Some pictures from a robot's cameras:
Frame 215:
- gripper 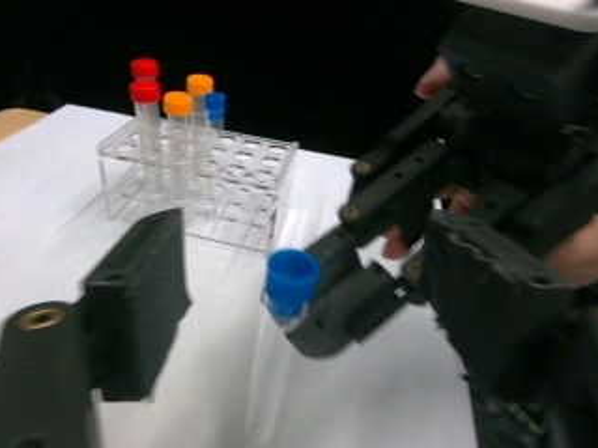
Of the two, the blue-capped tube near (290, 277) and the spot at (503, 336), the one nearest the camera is the spot at (503, 336).
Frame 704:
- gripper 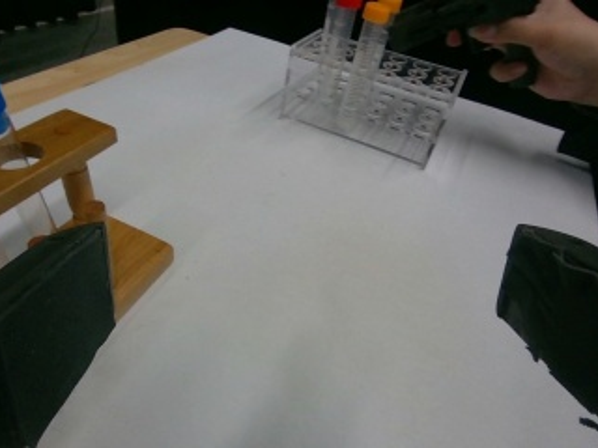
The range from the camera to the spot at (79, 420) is 0.18 meters.
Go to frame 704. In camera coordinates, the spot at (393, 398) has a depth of 0.21 meters.
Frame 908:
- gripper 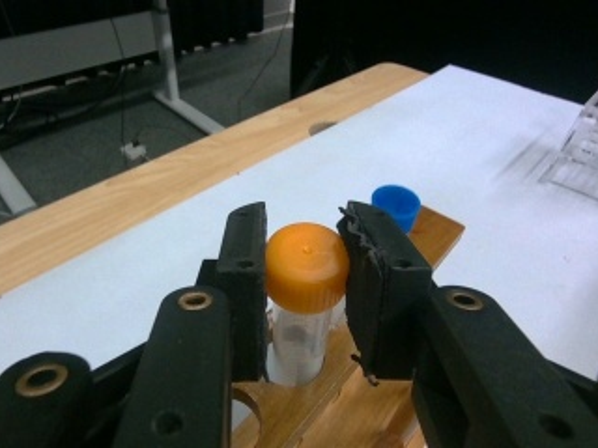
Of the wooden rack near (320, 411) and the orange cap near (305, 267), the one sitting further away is the wooden rack.
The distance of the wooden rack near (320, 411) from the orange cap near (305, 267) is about 0.06 meters.
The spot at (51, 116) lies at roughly 1.63 meters from the camera.
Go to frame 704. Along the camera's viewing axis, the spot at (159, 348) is 0.21 meters out.
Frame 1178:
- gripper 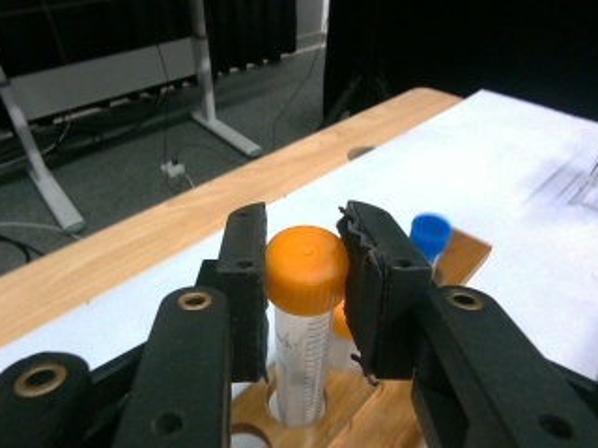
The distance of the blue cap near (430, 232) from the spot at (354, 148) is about 0.35 meters.
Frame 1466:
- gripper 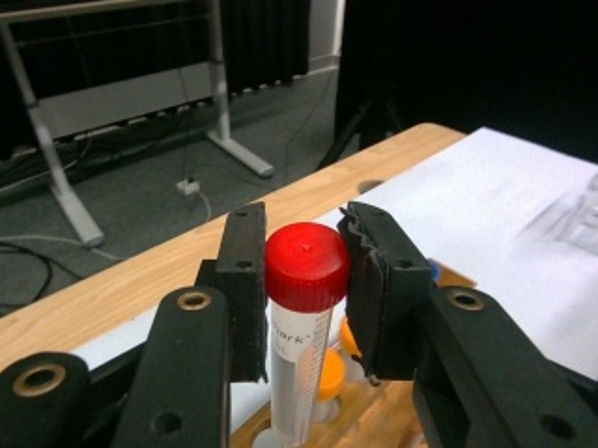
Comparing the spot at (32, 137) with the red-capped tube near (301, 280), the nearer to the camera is the red-capped tube near (301, 280).
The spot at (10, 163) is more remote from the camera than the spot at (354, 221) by 1.63 meters.
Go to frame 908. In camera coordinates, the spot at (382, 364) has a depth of 0.08 meters.
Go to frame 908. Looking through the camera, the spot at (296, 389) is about 0.13 meters away.
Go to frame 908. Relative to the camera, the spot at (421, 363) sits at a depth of 0.08 meters.
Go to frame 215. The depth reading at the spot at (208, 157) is 0.33 meters.
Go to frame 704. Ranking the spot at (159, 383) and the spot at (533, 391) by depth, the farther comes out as the spot at (533, 391).
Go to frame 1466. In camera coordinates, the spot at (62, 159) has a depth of 1.73 meters.
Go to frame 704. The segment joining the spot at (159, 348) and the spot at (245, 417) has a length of 0.06 meters.
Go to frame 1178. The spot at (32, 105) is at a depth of 1.35 meters.
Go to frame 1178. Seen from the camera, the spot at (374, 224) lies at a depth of 0.09 meters.
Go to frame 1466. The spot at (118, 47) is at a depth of 1.72 meters.
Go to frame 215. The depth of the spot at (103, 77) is 1.16 meters.
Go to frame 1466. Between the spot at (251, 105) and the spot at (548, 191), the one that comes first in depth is the spot at (548, 191).
